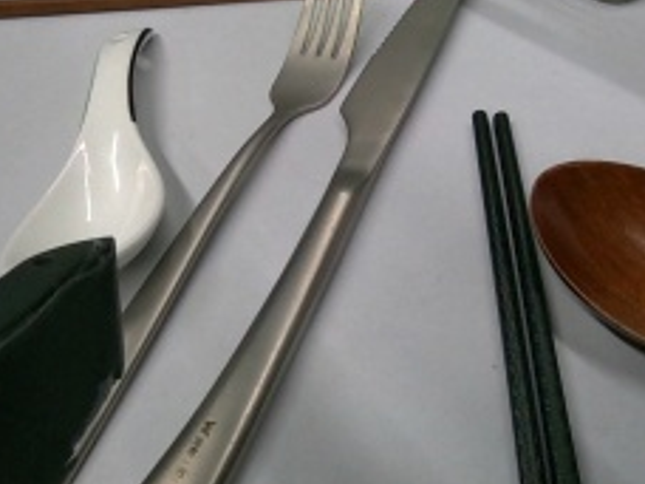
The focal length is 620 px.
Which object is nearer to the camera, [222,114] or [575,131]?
[575,131]

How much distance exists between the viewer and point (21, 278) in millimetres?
72

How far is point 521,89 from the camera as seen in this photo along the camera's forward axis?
0.592 ft

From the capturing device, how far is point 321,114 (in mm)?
190

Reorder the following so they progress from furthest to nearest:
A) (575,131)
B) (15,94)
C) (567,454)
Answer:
(15,94) → (575,131) → (567,454)

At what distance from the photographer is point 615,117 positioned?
167mm

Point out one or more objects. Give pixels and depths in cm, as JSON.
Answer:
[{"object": "wooden spoon", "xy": [635, 244], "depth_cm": 13.2}, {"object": "fork", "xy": [295, 100], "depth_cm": 19.5}, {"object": "white spoon", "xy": [89, 179], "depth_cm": 17.7}, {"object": "knife", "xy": [338, 202], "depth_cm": 16.3}]

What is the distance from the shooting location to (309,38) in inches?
8.31

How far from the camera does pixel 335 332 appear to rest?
0.476ft

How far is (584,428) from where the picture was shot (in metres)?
0.121

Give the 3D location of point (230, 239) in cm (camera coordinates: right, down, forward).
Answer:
(-2.5, -0.1, 16.8)

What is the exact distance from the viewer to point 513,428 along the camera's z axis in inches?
4.88

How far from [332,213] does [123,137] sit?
0.234 feet

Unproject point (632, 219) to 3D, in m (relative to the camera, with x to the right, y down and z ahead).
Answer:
(0.069, -0.005, 0.133)

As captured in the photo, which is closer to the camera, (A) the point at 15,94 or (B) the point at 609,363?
(B) the point at 609,363

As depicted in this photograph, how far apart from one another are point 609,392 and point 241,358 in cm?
7.9

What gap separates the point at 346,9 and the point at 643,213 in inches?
4.95

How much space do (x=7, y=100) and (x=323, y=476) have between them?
18.8 centimetres
